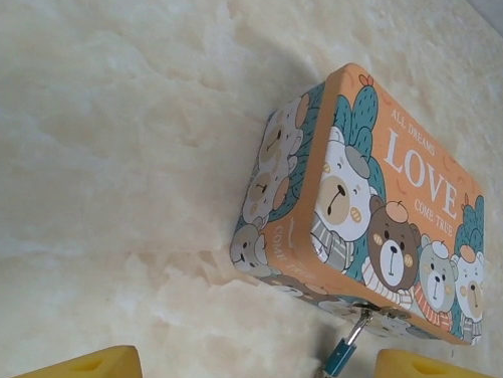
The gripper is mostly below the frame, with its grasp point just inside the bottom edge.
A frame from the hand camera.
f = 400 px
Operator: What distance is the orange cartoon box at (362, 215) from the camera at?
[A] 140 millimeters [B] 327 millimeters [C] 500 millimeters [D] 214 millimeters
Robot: [D] 214 millimeters
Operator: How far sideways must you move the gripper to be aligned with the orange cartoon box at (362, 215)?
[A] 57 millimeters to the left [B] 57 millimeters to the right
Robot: [B] 57 millimeters to the right
